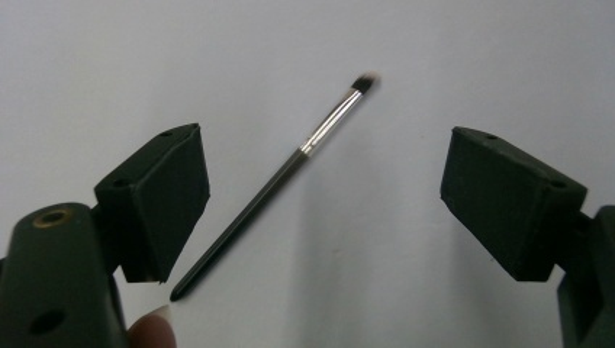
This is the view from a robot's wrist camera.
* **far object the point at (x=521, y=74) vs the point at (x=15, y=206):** the point at (x=15, y=206)
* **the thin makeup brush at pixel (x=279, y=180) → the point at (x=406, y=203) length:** 63 millimetres
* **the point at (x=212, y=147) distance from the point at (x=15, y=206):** 140 millimetres
